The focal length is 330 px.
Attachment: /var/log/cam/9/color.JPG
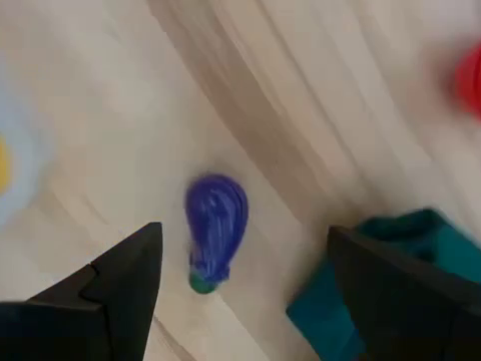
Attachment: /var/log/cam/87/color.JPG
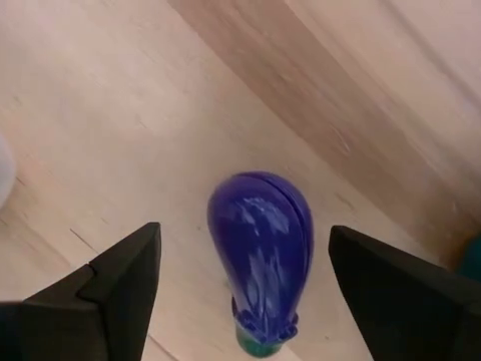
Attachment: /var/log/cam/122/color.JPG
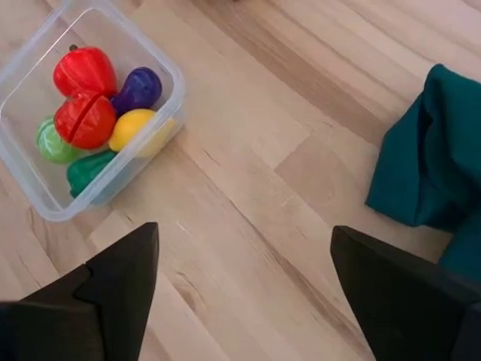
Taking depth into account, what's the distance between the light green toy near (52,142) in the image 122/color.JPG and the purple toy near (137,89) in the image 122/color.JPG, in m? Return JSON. {"result_m": 0.096}
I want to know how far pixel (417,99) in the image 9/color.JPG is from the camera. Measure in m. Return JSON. {"result_m": 0.197}
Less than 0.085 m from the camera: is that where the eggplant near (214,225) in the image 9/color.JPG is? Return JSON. {"result": false}
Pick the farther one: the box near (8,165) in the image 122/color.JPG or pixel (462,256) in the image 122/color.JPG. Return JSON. {"result": "box near (8,165) in the image 122/color.JPG"}
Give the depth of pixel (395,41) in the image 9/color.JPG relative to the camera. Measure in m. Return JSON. {"result_m": 0.188}
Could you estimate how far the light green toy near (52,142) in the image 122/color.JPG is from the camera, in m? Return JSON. {"result_m": 0.295}
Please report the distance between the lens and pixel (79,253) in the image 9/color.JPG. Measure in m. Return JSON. {"result_m": 0.205}
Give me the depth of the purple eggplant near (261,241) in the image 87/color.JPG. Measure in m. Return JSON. {"result_m": 0.107}
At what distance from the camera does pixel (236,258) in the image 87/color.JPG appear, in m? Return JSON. {"result_m": 0.111}
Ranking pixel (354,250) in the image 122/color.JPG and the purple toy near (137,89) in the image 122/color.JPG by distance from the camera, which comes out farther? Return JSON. {"result": "purple toy near (137,89) in the image 122/color.JPG"}
